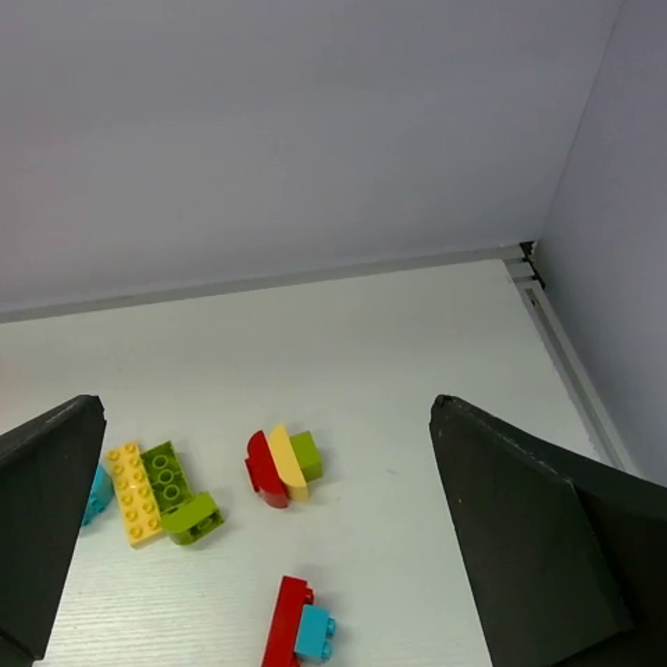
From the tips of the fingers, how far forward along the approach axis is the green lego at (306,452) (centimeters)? The green lego at (306,452): 14.6 centimeters.
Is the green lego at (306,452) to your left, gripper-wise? No.
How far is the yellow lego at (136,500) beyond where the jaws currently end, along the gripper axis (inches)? Looks like 4.7 inches.
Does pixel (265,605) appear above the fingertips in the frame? No.
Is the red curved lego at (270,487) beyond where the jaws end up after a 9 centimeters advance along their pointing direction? Yes.
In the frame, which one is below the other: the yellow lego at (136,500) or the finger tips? The yellow lego at (136,500) appears below the finger tips in the frame.
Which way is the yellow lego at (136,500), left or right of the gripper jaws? My answer: left.
